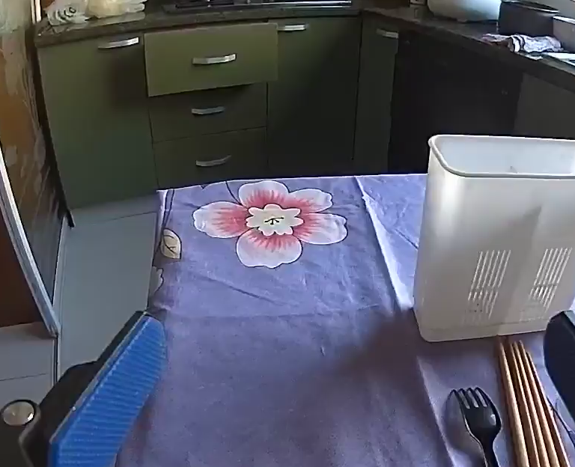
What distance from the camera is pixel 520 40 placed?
3.300ft

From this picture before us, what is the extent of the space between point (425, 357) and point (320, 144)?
1682 millimetres

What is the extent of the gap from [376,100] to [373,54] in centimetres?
18.8

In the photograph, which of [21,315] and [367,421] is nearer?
[367,421]

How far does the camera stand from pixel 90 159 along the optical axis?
1.670 meters

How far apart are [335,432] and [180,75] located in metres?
1.438

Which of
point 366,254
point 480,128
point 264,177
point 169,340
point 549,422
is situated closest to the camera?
point 549,422

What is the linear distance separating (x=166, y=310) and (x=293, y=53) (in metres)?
1.493

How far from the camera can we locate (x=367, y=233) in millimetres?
490

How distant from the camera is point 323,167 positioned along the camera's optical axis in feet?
6.665

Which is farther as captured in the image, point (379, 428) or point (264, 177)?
point (264, 177)

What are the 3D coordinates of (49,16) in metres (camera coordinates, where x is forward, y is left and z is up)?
(1.486, 0.968, 0.807)

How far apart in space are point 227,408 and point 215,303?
0.114 meters

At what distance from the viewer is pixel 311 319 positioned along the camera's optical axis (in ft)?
1.278

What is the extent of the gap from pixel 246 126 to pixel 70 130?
0.703 m

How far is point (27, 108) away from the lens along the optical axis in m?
1.346

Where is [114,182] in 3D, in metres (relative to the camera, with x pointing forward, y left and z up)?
(1.760, 0.703, 0.192)

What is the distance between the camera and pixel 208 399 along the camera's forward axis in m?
0.321

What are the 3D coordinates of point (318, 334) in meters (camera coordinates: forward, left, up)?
(0.373, -0.024, -0.083)

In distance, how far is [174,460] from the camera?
0.906ft

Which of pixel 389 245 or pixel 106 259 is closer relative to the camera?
pixel 389 245

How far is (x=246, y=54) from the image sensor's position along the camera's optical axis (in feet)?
5.042

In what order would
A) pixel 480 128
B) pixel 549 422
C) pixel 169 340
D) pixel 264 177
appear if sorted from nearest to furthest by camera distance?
pixel 549 422
pixel 169 340
pixel 480 128
pixel 264 177
